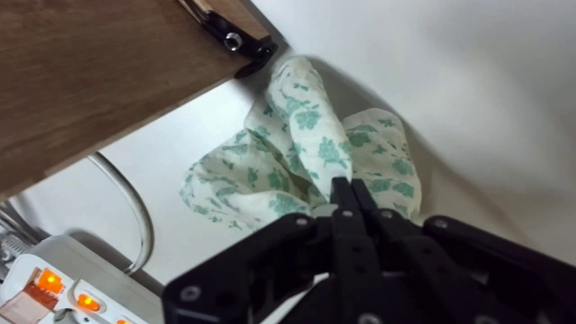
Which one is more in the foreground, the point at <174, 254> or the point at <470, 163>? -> The point at <470, 163>.
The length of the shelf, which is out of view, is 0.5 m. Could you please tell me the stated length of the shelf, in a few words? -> 0.5 m
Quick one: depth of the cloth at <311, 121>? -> About 18.1cm.
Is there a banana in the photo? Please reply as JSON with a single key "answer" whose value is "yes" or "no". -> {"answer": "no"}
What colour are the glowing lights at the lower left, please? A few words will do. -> Orange
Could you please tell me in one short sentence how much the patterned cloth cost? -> I can't tell the cloth's price from the photo.
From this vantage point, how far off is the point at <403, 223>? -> About 12.3cm.
